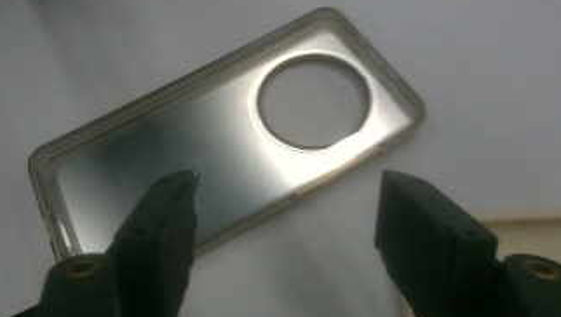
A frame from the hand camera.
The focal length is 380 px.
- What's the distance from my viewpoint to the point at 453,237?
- roughly 71 millimeters
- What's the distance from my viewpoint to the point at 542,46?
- roughly 196 millimeters
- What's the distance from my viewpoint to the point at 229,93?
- roughly 186 millimeters
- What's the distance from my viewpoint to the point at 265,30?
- roughly 203 millimeters
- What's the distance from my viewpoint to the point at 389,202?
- roughly 95 millimeters
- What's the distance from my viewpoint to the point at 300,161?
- roughly 171 millimeters
